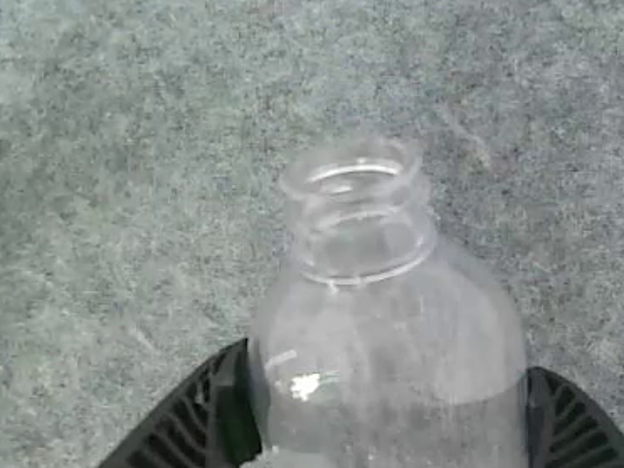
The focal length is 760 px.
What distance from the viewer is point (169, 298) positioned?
0.881 ft

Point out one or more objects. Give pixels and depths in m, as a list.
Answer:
- uncapped bottle [367,276]: 0.129 m

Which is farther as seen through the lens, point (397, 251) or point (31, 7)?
point (31, 7)

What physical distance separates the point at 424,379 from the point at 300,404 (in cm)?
2.1

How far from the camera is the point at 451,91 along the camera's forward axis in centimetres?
27.2

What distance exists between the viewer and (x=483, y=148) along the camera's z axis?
26.5 cm

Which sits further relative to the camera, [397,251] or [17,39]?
[17,39]

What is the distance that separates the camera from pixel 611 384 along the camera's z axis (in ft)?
0.801

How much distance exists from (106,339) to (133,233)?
38 mm

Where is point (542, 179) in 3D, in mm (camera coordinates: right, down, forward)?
(81, -19, 260)

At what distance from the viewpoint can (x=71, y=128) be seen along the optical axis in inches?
11.31

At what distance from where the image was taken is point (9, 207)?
11.18 inches

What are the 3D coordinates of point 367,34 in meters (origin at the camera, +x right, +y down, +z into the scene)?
(0.021, -0.073, 0.281)

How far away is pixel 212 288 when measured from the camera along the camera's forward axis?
0.267 meters

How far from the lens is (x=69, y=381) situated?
0.268 m

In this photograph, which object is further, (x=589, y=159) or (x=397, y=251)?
(x=589, y=159)

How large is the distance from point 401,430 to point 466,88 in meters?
0.174
